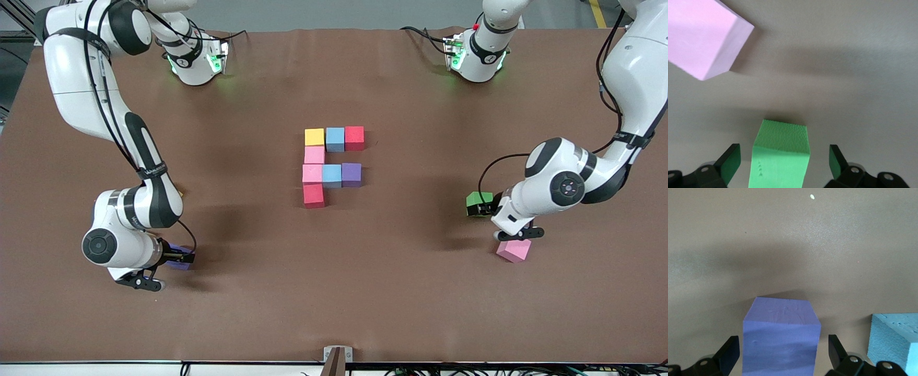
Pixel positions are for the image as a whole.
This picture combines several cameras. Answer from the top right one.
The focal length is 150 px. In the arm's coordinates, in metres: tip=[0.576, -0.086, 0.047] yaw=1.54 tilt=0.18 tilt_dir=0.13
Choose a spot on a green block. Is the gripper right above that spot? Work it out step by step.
Green block: pixel (780, 157)
Where the gripper would land: (784, 153)
Gap right in the picture: about -0.003 m
Gap up in the picture: about 0.003 m
Picture right, in the arm's axes = (cos(yaw), sin(yaw)) = (cos(1.54), sin(1.54)) = (0.031, 1.000)
Picture up, in the arm's axes = (-sin(yaw), cos(yaw)) = (-1.000, 0.031)
Move = gap right * picture right + gap up * picture up = -0.003 * (0.031, 1.000) + 0.003 * (-1.000, 0.031) = (-0.003, -0.003) m
Goal = tip + move = (0.576, -0.086) + (-0.003, -0.003) = (0.573, -0.089) m
Length of the move = sqrt((-0.003)^2 + (-0.003)^2) = 0.004 m
Lined up (within 0.02 m)? 0.004 < 0.02, so yes
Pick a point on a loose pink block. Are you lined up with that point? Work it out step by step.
Loose pink block: pixel (705, 35)
Where the gripper would land: (784, 153)
Gap right in the picture: about -0.058 m
Gap up in the picture: about 0.119 m
Picture right, in the arm's axes = (cos(yaw), sin(yaw)) = (cos(1.54), sin(1.54)) = (0.031, 1.000)
Picture up, in the arm's axes = (-sin(yaw), cos(yaw)) = (-1.000, 0.031)
Move = gap right * picture right + gap up * picture up = -0.058 * (0.031, 1.000) + 0.119 * (-1.000, 0.031) = (-0.121, -0.054) m
Goal = tip + move = (0.576, -0.086) + (-0.121, -0.054) = (0.455, -0.140) m
Length of the move = sqrt((-0.121)^2 + (-0.054)^2) = 0.133 m
Lined up (within 0.02 m)? 0.133 >= 0.02, so no
